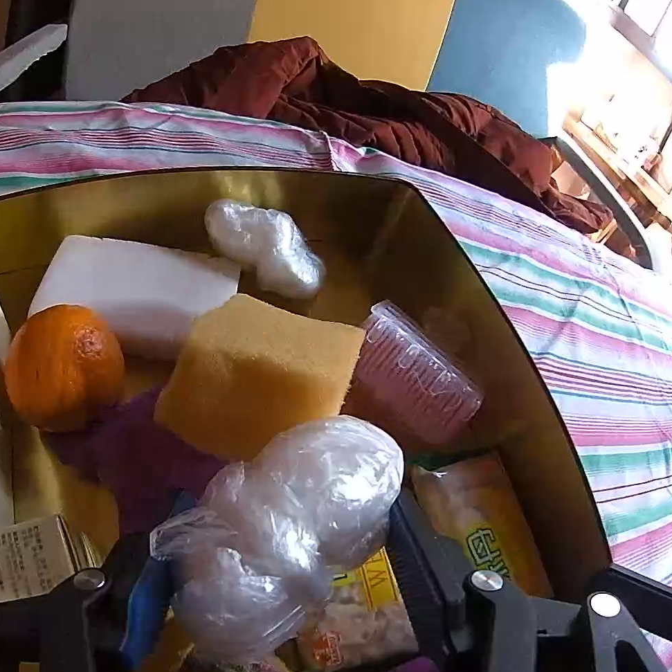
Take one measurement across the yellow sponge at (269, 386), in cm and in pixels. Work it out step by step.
Actual size ~ 4.9 cm
Endpoints: (178, 359), (339, 408)
Size in the image = sqrt((339 - 178)**2 + (408 - 359)**2) = 168 px
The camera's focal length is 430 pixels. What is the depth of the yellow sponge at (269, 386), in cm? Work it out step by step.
Depth = focal length * actual size / size in the image = 430 * 4.9 / 168 = 12.5 cm
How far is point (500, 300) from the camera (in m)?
0.274
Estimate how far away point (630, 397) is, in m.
0.274
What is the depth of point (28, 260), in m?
0.192
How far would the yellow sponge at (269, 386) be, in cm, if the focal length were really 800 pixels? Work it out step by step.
Depth = focal length * actual size / size in the image = 800 * 4.9 / 168 = 23.3 cm
